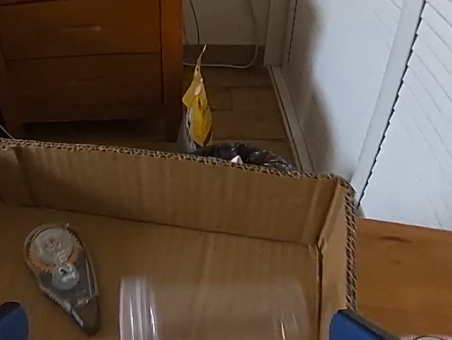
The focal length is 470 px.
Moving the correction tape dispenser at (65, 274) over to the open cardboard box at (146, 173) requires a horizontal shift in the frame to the right.
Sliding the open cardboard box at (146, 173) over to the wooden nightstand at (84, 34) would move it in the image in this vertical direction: up.
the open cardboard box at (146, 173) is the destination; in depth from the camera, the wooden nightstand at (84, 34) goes closer
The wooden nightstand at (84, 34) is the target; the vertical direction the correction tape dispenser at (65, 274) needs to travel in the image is up.
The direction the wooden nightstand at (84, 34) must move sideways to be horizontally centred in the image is right.
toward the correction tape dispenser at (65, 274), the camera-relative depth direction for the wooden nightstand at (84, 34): closer
